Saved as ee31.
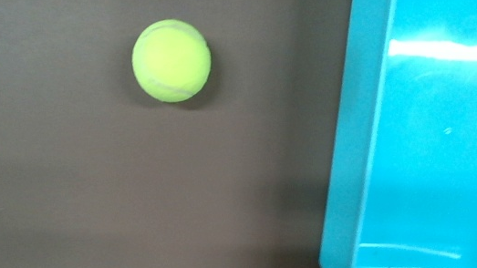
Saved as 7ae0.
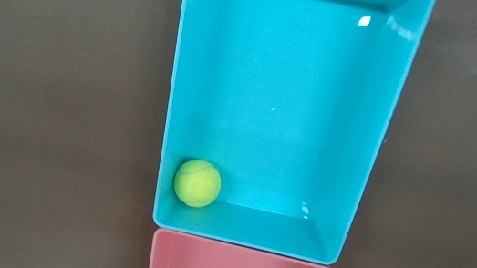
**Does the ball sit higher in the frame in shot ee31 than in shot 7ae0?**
yes

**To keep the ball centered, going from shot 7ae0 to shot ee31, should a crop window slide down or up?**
up

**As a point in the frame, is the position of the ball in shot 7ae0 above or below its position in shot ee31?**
below

